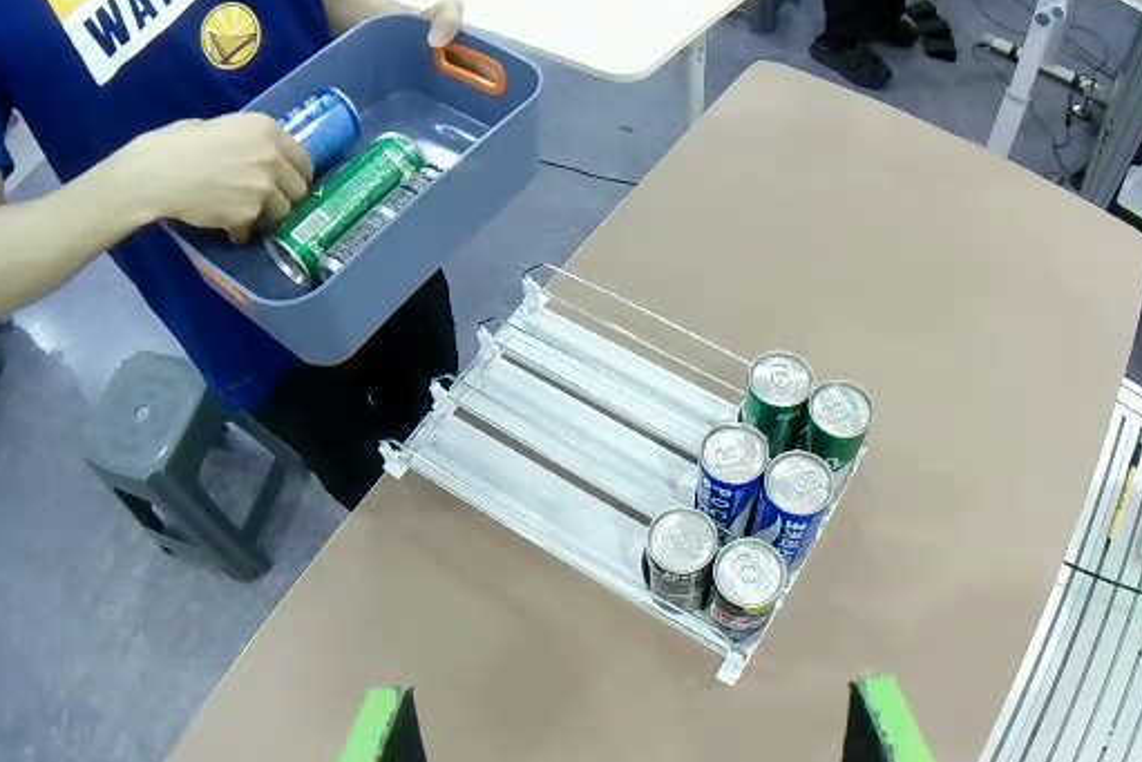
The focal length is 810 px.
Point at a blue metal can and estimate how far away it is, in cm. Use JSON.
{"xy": [734, 450], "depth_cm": 59.0}
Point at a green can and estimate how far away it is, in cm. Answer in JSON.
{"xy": [372, 177], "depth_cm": 55.0}
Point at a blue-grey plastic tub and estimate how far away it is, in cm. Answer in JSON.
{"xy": [465, 103], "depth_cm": 64.1}
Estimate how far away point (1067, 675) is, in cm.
76.3
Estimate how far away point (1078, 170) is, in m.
2.18
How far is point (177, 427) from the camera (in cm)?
132.0
